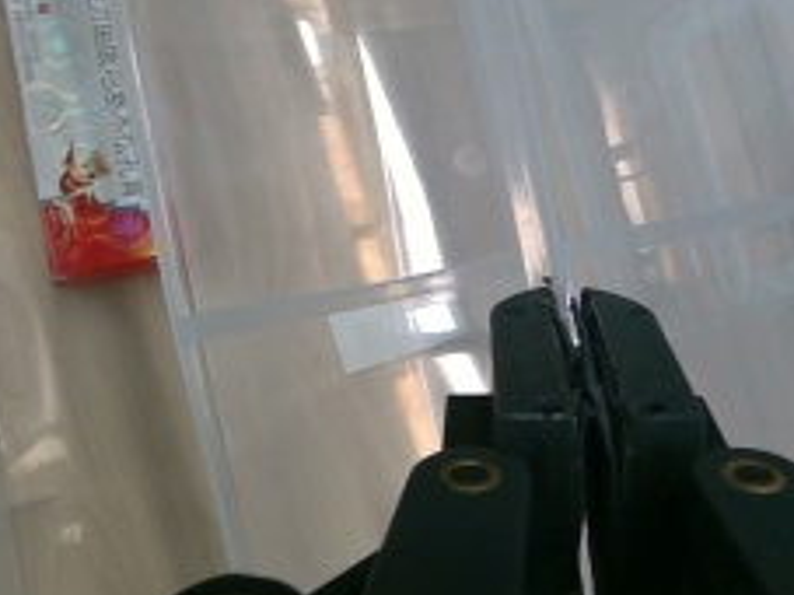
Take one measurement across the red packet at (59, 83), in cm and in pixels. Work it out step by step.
Real size: about 3.7 cm
Opposite edges: (22, 90), (122, 72)
Apparent size = sqrt((122 - 22)^2 + (90 - 72)^2) = 102 px
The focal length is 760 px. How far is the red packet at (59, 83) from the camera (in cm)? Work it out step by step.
Distance = focal length * real size / apparent size = 760 * 3.7 / 102 = 27.6 cm
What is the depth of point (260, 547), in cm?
27.3
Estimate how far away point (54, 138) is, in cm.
26.7
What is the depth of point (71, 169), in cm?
26.3
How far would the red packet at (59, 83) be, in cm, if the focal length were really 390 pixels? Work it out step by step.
Distance = focal length * real size / apparent size = 390 * 3.7 / 102 = 14.1 cm
